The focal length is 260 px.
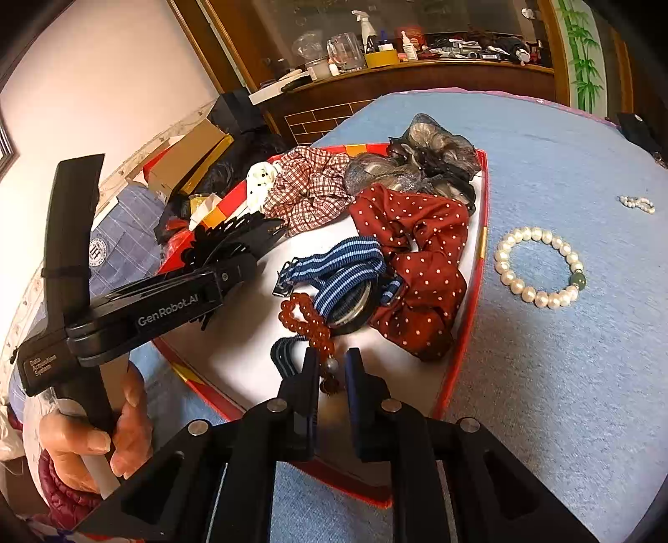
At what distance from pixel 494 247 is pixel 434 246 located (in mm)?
61

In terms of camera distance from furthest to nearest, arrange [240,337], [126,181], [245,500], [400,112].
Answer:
1. [126,181]
2. [400,112]
3. [240,337]
4. [245,500]

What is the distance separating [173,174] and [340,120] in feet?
2.16

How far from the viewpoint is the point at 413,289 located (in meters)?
0.13

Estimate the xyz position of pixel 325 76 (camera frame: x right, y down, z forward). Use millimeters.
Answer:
(-14, -751, 677)

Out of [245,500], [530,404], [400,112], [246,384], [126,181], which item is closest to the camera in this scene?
[245,500]

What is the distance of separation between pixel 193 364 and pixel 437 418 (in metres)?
0.17

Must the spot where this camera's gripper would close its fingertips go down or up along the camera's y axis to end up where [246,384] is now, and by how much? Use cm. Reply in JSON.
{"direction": "down", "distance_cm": 2.2}

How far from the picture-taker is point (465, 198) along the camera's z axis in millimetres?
142

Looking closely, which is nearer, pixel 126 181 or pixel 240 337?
pixel 240 337

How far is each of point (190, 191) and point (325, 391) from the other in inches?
38.85

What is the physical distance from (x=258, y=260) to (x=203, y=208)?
66.6 cm

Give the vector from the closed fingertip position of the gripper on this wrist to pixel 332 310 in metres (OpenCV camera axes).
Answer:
(0.000, -0.025, 0.005)

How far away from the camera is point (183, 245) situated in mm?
237

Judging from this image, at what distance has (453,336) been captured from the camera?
11.3 cm

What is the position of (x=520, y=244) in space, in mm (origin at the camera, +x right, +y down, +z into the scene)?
(134, -31, 142)

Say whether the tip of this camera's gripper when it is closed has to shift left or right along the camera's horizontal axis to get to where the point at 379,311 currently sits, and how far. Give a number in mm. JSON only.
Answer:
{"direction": "right", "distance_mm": 25}

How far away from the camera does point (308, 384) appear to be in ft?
0.30

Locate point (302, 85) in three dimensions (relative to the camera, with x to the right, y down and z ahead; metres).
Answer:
(-0.105, -0.791, 0.764)

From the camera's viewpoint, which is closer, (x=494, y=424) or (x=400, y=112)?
(x=494, y=424)

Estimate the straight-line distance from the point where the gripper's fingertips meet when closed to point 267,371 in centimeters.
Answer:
4.4

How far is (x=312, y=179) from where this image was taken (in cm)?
19.3

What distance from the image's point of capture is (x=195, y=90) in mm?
1043

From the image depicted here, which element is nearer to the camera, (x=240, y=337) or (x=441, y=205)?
(x=441, y=205)

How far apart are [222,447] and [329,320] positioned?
0.08 meters

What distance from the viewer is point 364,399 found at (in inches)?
3.29

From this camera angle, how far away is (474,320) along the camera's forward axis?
4.97 inches
